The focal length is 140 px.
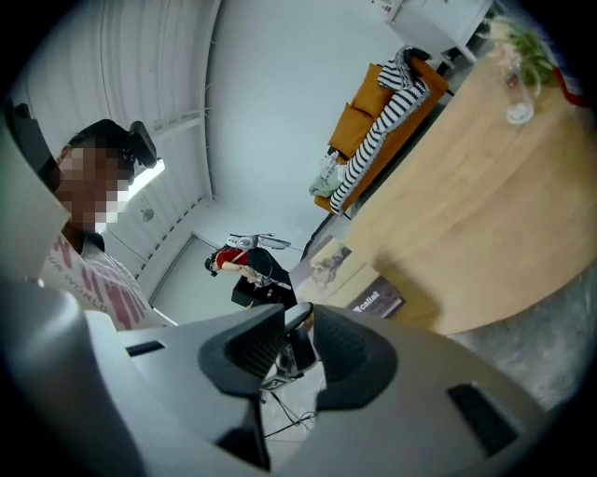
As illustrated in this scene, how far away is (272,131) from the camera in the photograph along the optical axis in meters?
1.431

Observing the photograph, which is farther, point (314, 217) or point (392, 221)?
point (314, 217)

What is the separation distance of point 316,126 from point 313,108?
19.0cm

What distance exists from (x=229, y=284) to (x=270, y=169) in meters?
1.881

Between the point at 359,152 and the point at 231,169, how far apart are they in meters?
1.862

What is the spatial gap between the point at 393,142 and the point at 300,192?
1.420 meters

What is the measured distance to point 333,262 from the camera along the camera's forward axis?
0.877 ft

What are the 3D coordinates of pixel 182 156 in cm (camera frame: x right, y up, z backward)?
(-168.3, 112.5, -148.2)

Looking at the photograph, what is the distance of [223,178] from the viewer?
213.0 cm

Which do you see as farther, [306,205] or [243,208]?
[243,208]

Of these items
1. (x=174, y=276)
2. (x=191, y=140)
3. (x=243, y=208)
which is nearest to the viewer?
(x=191, y=140)

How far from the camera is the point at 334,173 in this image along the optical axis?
4.115 ft

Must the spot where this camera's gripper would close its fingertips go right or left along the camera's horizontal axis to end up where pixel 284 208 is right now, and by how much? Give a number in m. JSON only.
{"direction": "left", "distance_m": 0.287}

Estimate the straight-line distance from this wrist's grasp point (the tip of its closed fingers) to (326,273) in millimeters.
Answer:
163

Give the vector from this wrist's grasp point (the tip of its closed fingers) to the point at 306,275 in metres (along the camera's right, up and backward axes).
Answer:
(0.018, -0.033, -0.192)

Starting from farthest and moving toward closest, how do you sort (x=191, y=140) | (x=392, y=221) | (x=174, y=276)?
(x=174, y=276) > (x=191, y=140) > (x=392, y=221)

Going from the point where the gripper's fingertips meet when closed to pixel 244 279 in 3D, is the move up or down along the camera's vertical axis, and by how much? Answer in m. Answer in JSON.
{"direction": "down", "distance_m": 0.501}

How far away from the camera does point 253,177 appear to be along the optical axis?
2004 mm

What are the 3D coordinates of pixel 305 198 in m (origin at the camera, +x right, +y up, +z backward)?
(0.060, 0.553, -2.090)

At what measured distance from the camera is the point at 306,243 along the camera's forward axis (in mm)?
2729

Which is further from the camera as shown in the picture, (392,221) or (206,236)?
(206,236)

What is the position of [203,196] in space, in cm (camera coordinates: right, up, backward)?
(-195.5, 79.0, -244.6)

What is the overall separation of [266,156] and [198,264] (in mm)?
2013

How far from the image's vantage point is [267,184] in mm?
2050

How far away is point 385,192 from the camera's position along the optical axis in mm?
364

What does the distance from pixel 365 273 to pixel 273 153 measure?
6.169ft

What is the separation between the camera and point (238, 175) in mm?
2031
